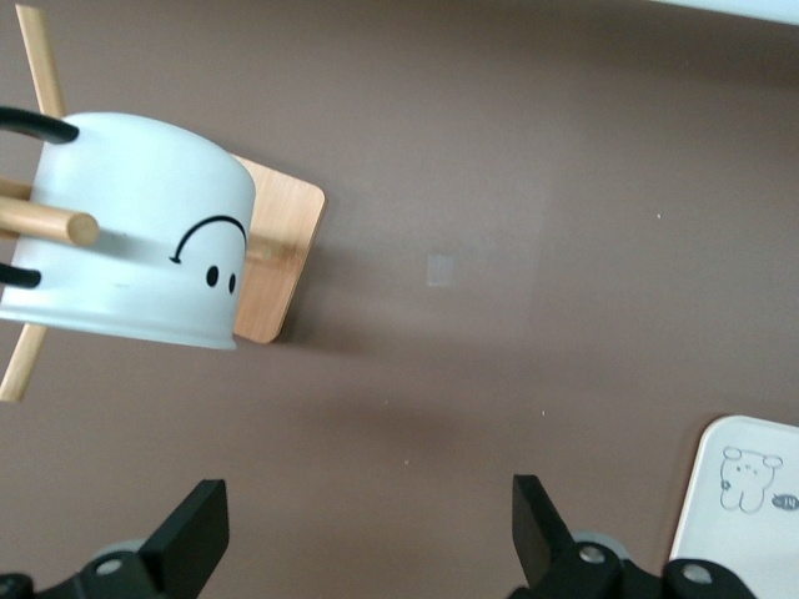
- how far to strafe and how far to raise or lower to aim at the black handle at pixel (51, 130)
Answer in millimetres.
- Left by 119 mm, then up by 125 mm
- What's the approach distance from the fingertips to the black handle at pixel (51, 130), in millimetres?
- 23 mm
